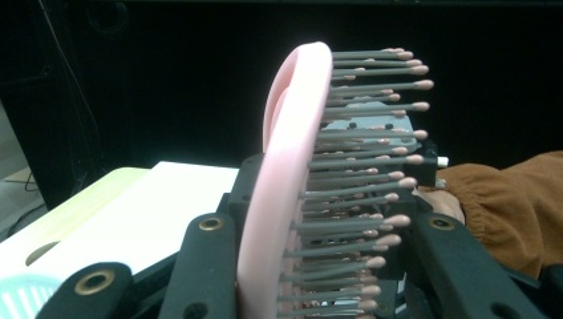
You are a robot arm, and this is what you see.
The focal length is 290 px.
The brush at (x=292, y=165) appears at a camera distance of 6.0 cm.
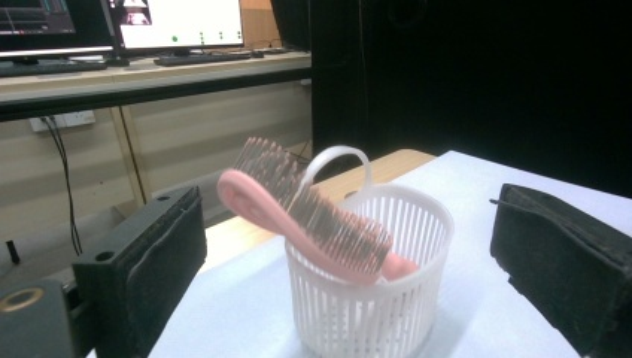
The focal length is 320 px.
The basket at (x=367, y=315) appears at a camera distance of 20.0 cm.
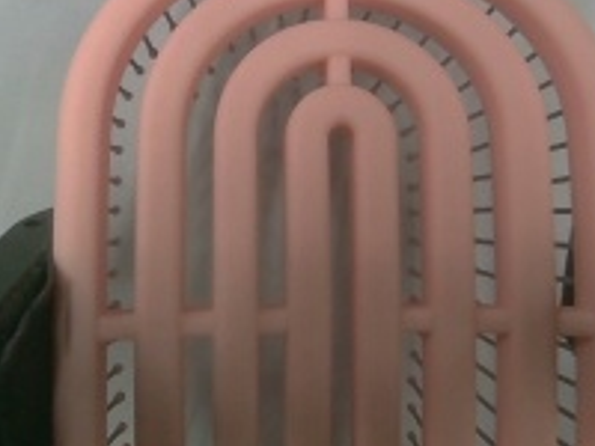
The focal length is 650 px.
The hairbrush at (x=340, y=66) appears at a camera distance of 8.0 cm.
